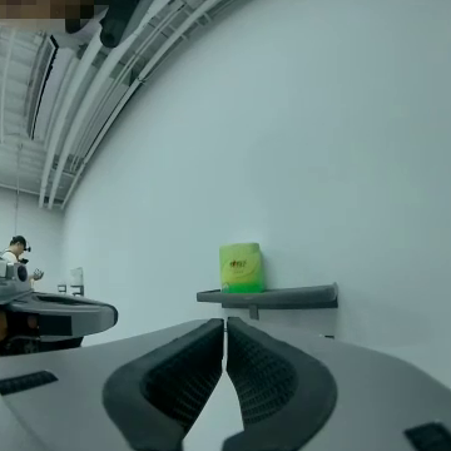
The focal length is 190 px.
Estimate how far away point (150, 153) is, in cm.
88.1
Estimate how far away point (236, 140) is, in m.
0.541
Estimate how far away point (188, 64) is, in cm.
85.5
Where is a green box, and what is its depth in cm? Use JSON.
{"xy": [242, 259], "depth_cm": 37.1}
